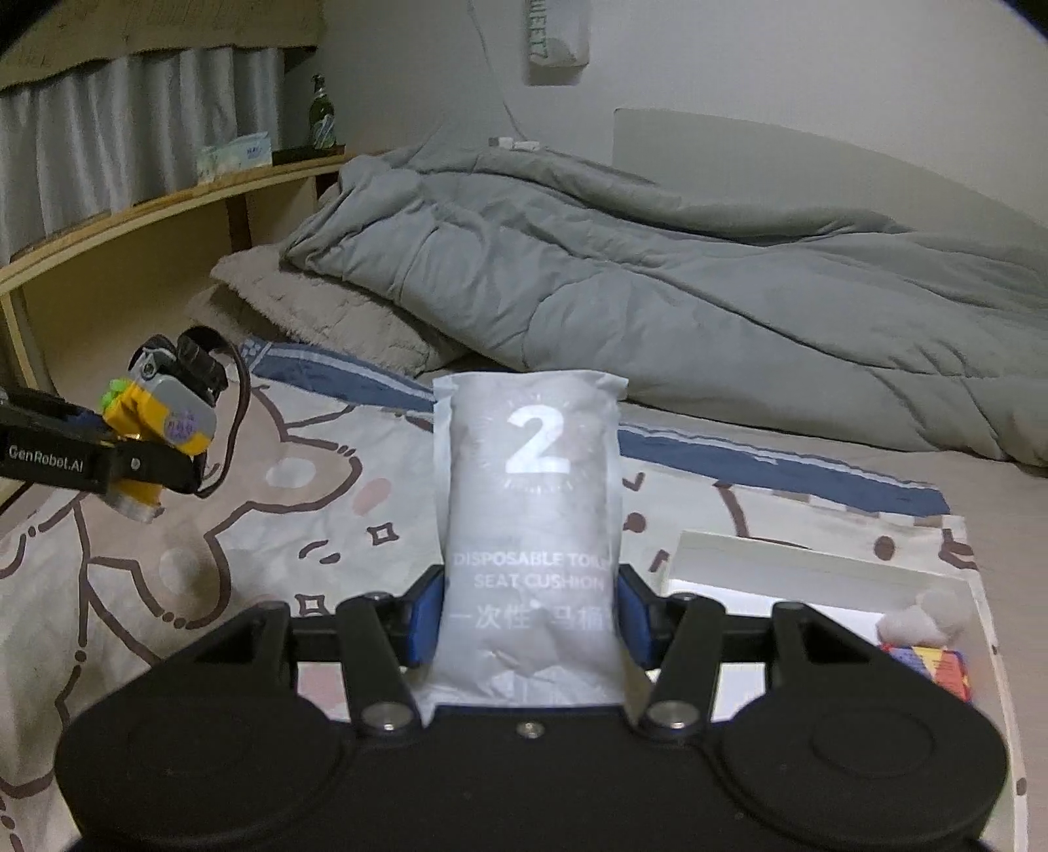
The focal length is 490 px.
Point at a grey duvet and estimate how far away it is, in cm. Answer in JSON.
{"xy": [827, 324], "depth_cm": 53.4}
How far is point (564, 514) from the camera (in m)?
0.13
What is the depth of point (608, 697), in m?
0.11
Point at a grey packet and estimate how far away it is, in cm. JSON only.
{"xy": [525, 451], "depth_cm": 14.0}
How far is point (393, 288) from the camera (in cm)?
63.4
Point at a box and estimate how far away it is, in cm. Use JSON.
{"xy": [751, 575], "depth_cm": 34.4}
